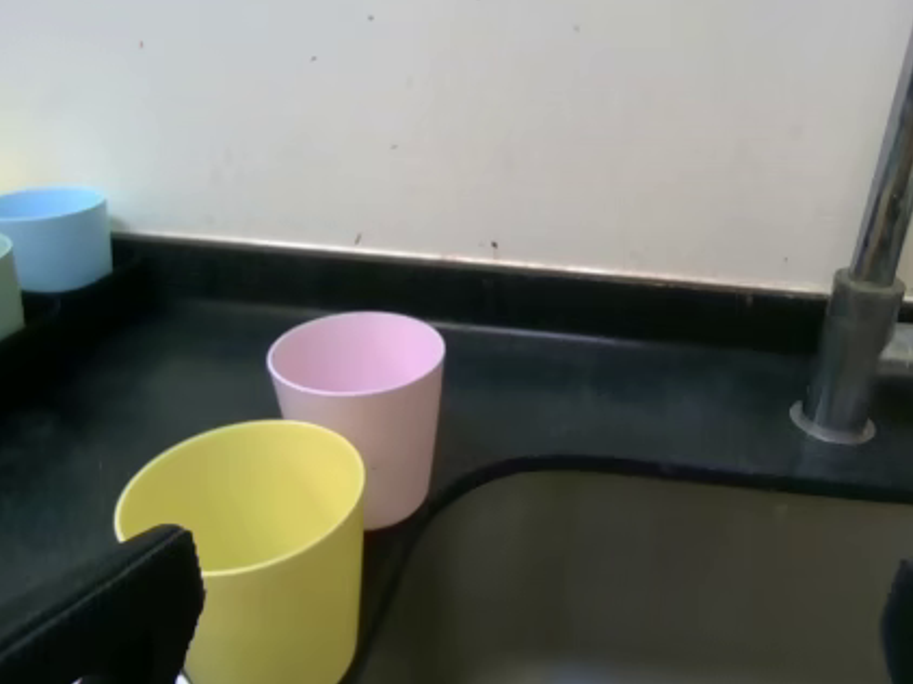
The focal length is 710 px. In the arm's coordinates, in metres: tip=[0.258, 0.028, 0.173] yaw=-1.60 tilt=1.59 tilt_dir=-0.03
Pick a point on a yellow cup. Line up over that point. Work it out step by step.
Yellow cup: at (254, 485)
Going straight down, the gripper lands: below the picture
Error right in the picture ≈ -0.108 m
Error up in the picture ≈ 0.133 m
Picture right, in the arm's axes = (cos(yaw), sin(yaw)) = (cos(-1.60), sin(-1.60)) = (-0.029, -1.000)
Picture up, in the arm's axes = (-sin(yaw), cos(yaw)) = (1.000, -0.029)
Move = error right × picture right + error up × picture up = -0.108 × (-0.029, -1.000) + 0.133 × (1.000, -0.029) = (0.136, 0.104) m
Goal = tip + move = (0.258, 0.028) + (0.136, 0.104) = (0.394, 0.132) m
Distance to move = √(0.136² + 0.104²) = 0.171 m
Already lined up (within 0.02 m)? 0.171 ≥ 0.02, so no
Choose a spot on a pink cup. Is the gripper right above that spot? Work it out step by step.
Pink cup: at (355, 364)
Going straight down, the gripper lands: below the picture
Error right in the picture ≈ -0.091 m
Error up in the picture ≈ 0.216 m
Picture right, in the arm's axes = (cos(yaw), sin(yaw)) = (cos(-1.60), sin(-1.60)) = (-0.029, -1.000)
Picture up, in the arm's axes = (-sin(yaw), cos(yaw)) = (1.000, -0.029)
Move = error right × picture right + error up × picture up = -0.091 × (-0.029, -1.000) + 0.216 × (1.000, -0.029) = (0.219, 0.085) m
Goal = tip + move = (0.258, 0.028) + (0.219, 0.085) = (0.477, 0.113) m
Distance to move = √(0.219² + 0.085²) = 0.235 m
Lined up (within 0.02 m)? 0.235 ≥ 0.02, so no
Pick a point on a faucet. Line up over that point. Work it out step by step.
Faucet: at (875, 349)
Going straight down, the gripper lands: below the picture
Error right in the picture ≈ 0.175 m
Error up in the picture ≈ 0.266 m
Picture right, in the arm's axes = (cos(yaw), sin(yaw)) = (cos(-1.60), sin(-1.60)) = (-0.029, -1.000)
Picture up, in the arm's axes = (-sin(yaw), cos(yaw)) = (1.000, -0.029)
Move = error right × picture right + error up × picture up = 0.175 × (-0.029, -1.000) + 0.266 × (1.000, -0.029) = (0.261, -0.183) m
Goal = tip + move = (0.258, 0.028) + (0.261, -0.183) = (0.519, -0.155) m
Distance to move = √(0.261² + (-0.183)²) = 0.319 m
Already lined up (within 0.02 m)? 0.319 ≥ 0.02, so no
